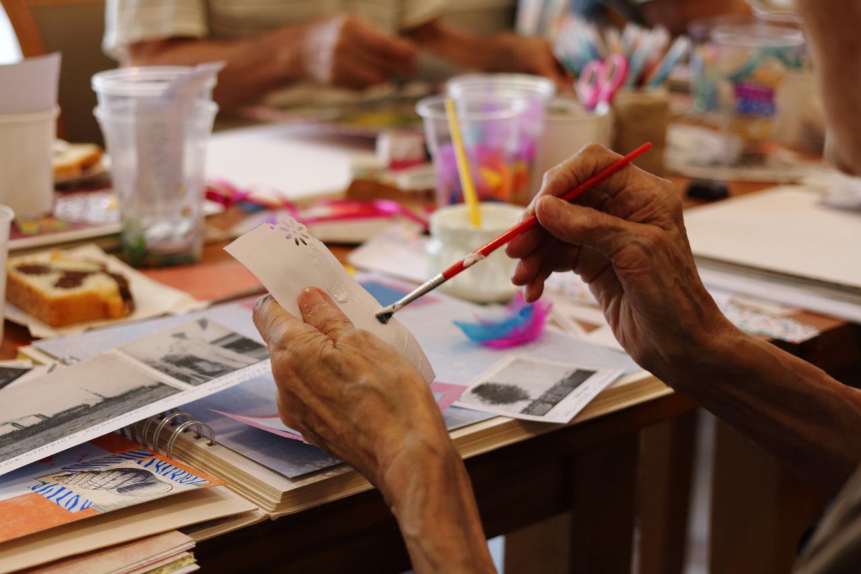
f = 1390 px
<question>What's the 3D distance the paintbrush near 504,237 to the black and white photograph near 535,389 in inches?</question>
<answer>~3.5 inches</answer>
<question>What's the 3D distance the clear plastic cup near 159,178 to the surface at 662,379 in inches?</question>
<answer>~15.3 inches</answer>
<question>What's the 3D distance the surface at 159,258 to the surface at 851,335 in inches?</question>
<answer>~18.7 inches</answer>
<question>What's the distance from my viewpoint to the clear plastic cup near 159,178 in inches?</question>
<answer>~38.0 inches</answer>
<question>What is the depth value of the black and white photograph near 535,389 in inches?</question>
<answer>~30.4 inches</answer>
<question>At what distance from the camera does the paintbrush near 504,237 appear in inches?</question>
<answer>~29.6 inches</answer>
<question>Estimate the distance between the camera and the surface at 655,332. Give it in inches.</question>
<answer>~30.2 inches</answer>
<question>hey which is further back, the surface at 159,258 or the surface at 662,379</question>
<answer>the surface at 159,258</answer>
